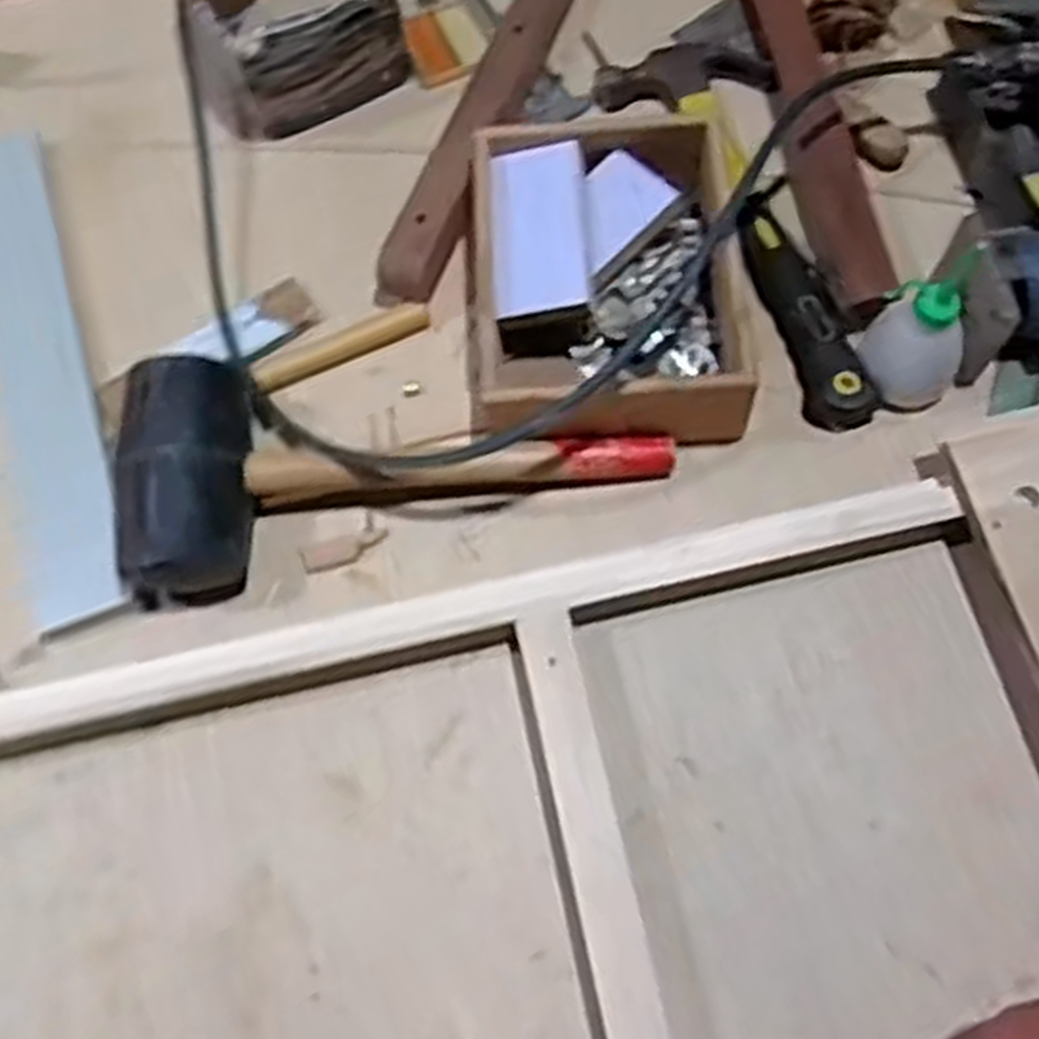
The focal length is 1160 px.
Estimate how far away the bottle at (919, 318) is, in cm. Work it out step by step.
Edge pixels: (984, 246), (865, 372)
Physical size ≈ 11.2 cm
Size in the image = √((984 - 865)² + (372 - 246)²) = 173 px
Distance from the camera = focal length × physical size / size in the image = 1160 × 11.2 / 173 = 75.1 cm
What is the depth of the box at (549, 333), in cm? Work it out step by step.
Edge pixels: (611, 118), (611, 433)
Physical size ≈ 20.9 cm
Size in the image = 433 - 118 = 315 px
Distance from the camera = focal length × physical size / size in the image = 1160 × 20.9 / 315 = 77.0 cm
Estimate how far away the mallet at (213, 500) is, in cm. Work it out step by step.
Edge pixels: (108, 473), (667, 473)
Physical size ≈ 35.6 cm
Size in the image = 667 - 108 = 559 px
Distance from the camera = focal length × physical size / size in the image = 1160 × 35.6 / 559 = 73.9 cm
